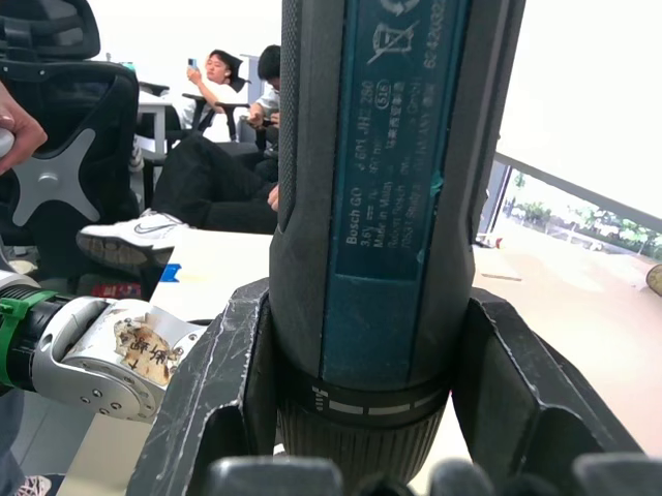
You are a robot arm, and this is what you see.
Q: Does the surface at x=11, y=304 lie farther from the camera than the electric screwdriver seen at x=384, y=196?
A: Yes.
Q: Between the surface at x=246, y=301 and the surface at x=506, y=265, what's closest to the camera?
A: surface at x=246, y=301
Q: Does the surface at x=429, y=403 sit beyond the 13 centimeters mark from the camera?
A: No.
Q: The surface at x=429, y=403 to the surface at x=11, y=304, how far? In cm, please. Number only.
A: 24.7
Q: distance from camera to the surface at x=468, y=288? In cm, please. Number only.
A: 7.1
Q: How far is the surface at x=296, y=296 from where the picture was taken? In cm, please. Number only.
A: 6.7
Q: So how far away from us is the surface at x=316, y=304 in this picture? In cm, please. Number only.
A: 6.6
